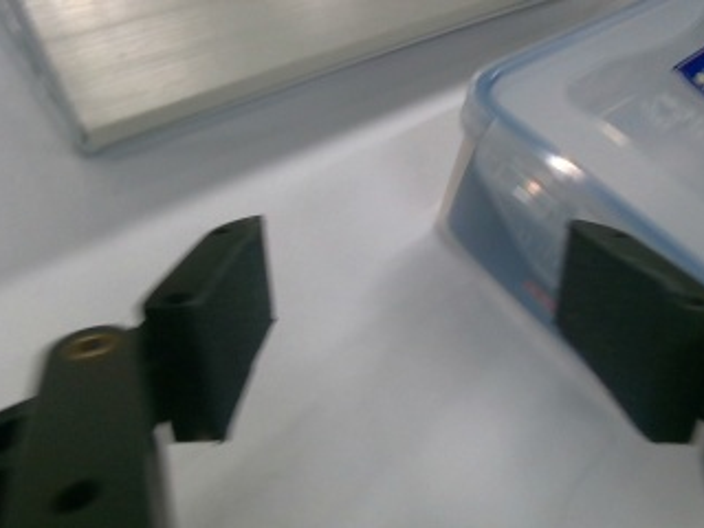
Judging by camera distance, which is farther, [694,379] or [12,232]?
[12,232]

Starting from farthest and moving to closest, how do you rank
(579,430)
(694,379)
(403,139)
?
(403,139)
(579,430)
(694,379)

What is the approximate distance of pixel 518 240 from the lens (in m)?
0.162

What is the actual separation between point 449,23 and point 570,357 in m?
0.206

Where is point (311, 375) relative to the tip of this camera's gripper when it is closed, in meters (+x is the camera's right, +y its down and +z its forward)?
(-0.031, 0.035, 0.050)

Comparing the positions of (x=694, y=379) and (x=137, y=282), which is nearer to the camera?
(x=694, y=379)

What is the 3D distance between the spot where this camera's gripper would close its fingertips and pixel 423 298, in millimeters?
72

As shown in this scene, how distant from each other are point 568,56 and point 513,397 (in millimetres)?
121

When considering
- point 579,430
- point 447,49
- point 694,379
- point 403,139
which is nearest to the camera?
point 694,379

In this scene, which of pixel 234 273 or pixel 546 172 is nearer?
pixel 234 273

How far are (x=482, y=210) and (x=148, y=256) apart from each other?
0.123 m

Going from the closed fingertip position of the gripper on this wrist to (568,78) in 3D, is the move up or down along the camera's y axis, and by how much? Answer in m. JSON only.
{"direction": "up", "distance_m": 0.065}

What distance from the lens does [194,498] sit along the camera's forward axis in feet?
0.450

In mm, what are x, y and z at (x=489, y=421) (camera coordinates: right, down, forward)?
(46, 53, 157)

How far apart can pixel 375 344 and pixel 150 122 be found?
0.132m

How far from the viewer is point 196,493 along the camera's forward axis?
0.451ft

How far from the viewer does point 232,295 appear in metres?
0.087

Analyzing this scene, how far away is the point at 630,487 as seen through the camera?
149 mm

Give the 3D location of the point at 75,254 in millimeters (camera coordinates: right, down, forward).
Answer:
(-99, -4, 178)

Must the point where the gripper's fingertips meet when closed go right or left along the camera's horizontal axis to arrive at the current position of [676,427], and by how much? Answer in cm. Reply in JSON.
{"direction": "right", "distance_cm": 3.8}

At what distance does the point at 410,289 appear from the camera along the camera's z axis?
18.3 centimetres

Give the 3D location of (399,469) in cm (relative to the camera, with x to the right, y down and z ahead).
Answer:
(1.5, 6.3, 14.6)

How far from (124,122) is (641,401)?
202 millimetres

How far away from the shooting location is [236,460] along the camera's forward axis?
0.144 m

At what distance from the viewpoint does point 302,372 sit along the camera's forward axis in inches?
6.32

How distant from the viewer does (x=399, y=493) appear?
0.466ft

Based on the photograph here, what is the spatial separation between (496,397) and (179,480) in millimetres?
103
